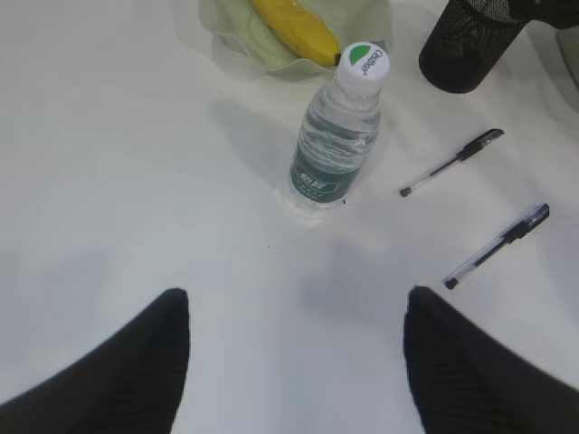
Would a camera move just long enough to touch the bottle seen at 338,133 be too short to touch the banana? Yes
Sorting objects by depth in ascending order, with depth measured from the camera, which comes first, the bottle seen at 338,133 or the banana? The bottle
